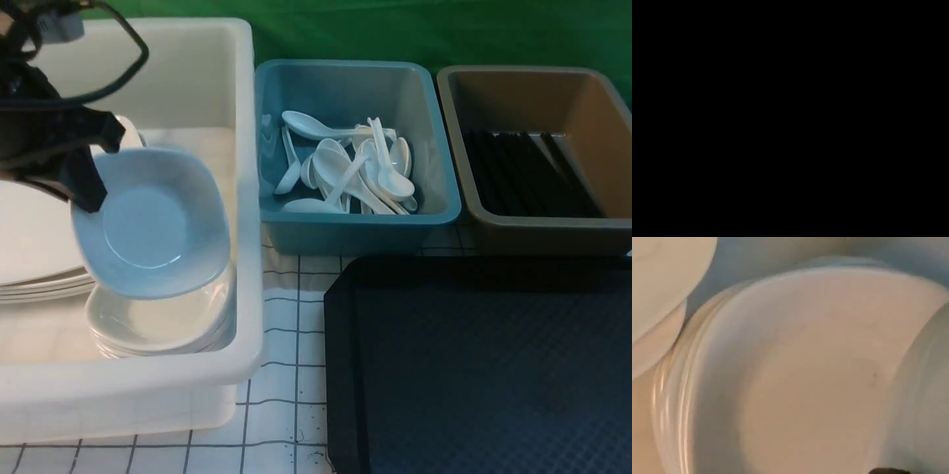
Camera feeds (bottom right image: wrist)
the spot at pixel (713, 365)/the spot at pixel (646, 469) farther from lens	the spot at pixel (646, 469)
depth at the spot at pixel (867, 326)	246 mm
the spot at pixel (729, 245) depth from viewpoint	289 mm
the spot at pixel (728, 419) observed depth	230 mm
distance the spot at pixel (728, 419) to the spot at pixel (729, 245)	100 mm
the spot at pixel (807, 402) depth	251 mm
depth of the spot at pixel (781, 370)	248 mm
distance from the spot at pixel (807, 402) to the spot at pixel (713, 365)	51 mm
